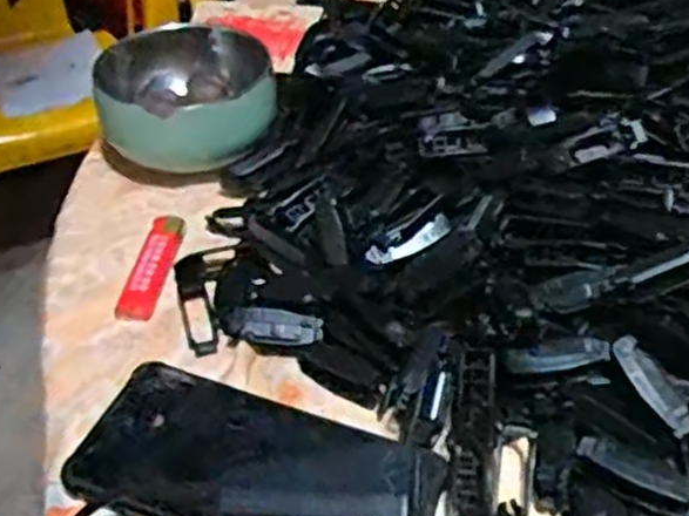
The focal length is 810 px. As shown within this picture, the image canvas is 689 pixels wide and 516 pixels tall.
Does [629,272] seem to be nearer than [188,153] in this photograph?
Yes

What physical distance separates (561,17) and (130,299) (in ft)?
1.007

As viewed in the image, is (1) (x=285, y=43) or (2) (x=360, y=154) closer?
(2) (x=360, y=154)

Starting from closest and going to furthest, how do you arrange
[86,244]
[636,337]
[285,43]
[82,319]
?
[636,337] < [82,319] < [86,244] < [285,43]

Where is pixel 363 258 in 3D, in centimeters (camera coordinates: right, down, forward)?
(1.0, 0.0, 43.9)

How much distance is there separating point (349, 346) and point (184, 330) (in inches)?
3.74

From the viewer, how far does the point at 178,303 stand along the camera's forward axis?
469 mm

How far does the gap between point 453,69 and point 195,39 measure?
0.202 m

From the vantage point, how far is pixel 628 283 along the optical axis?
0.377 m

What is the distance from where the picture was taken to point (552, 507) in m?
0.368

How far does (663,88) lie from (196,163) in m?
0.298

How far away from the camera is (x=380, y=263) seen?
43.7cm

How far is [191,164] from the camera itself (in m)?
0.548

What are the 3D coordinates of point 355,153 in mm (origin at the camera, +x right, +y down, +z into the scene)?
(7, -67, 510)

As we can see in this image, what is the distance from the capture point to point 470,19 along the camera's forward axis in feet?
1.710

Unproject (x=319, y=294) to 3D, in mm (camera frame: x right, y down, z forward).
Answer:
(-13, 19, 438)

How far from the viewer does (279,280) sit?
457 millimetres

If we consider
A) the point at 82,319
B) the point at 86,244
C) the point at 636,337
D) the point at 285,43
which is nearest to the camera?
the point at 636,337

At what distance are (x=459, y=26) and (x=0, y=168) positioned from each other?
1089 millimetres

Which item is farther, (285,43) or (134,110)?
(285,43)

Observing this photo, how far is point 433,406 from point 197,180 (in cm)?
25.4

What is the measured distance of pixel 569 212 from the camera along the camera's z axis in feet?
1.355

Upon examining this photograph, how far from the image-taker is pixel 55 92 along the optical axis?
1.575 m
